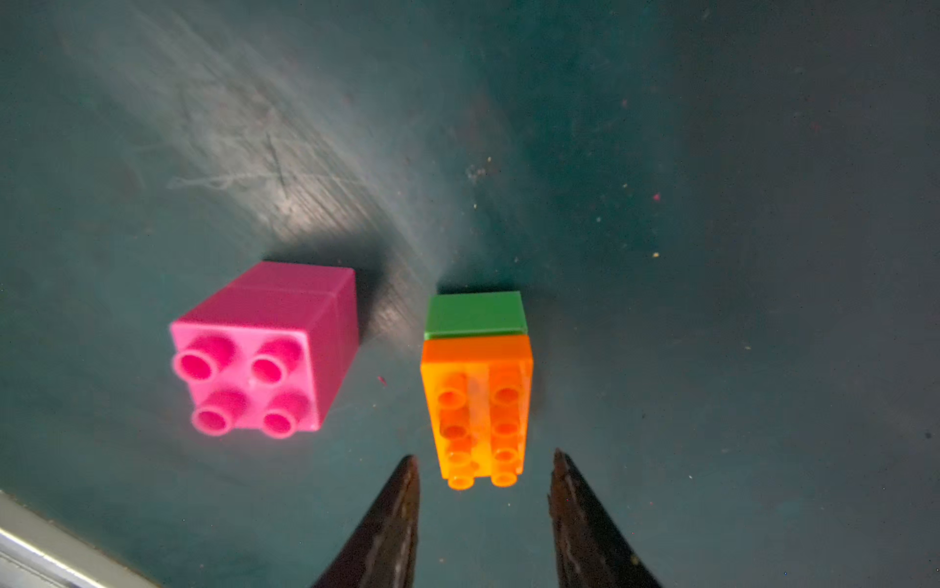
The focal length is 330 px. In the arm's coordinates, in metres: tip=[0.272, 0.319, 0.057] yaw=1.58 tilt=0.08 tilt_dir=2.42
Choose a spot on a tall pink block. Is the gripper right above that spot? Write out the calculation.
Tall pink block: at (264, 347)
Where the gripper would land: (471, 438)
Gap right in the picture ≈ -0.053 m
Gap up in the picture ≈ 0.039 m
Picture right, in the arm's axes = (cos(yaw), sin(yaw)) = (cos(1.58), sin(1.58)) = (-0.009, 1.000)
Picture up, in the arm's axes = (-sin(yaw), cos(yaw)) = (-1.000, -0.009)
Move = gap right * picture right + gap up * picture up = -0.053 * (-0.009, 1.000) + 0.039 * (-1.000, -0.009) = (-0.039, -0.053) m
New position = tip + move = (0.272, 0.319) + (-0.039, -0.053) = (0.233, 0.266) m
Length of the move = sqrt((-0.039)^2 + (-0.053)^2) = 0.066 m
Lined up (within 0.02 m)? 0.066 >= 0.02, so no
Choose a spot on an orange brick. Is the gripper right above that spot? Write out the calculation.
Orange brick: at (478, 407)
Where the gripper would land: (471, 438)
Gap right in the picture ≈ 0.002 m
Gap up in the picture ≈ 0.012 m
Picture right, in the arm's axes = (cos(yaw), sin(yaw)) = (cos(1.58), sin(1.58)) = (-0.009, 1.000)
Picture up, in the arm's axes = (-sin(yaw), cos(yaw)) = (-1.000, -0.009)
Move = gap right * picture right + gap up * picture up = 0.002 * (-0.009, 1.000) + 0.012 * (-1.000, -0.009) = (-0.012, 0.002) m
New position = tip + move = (0.272, 0.319) + (-0.012, 0.002) = (0.260, 0.321) m
Length of the move = sqrt((-0.012)^2 + 0.002^2) = 0.012 m
Lined up (within 0.02 m)? 0.012 < 0.02, so yes
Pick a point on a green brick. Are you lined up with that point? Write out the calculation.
Green brick: at (476, 315)
Where the gripper would land: (471, 438)
Gap right in the picture ≈ 0.002 m
Gap up in the picture ≈ 0.033 m
Picture right, in the arm's axes = (cos(yaw), sin(yaw)) = (cos(1.58), sin(1.58)) = (-0.009, 1.000)
Picture up, in the arm's axes = (-sin(yaw), cos(yaw)) = (-1.000, -0.009)
Move = gap right * picture right + gap up * picture up = 0.002 * (-0.009, 1.000) + 0.033 * (-1.000, -0.009) = (-0.033, 0.002) m
New position = tip + move = (0.272, 0.319) + (-0.033, 0.002) = (0.239, 0.321) m
Length of the move = sqrt((-0.033)^2 + 0.002^2) = 0.033 m
Lined up (within 0.02 m)? 0.033 >= 0.02, so no
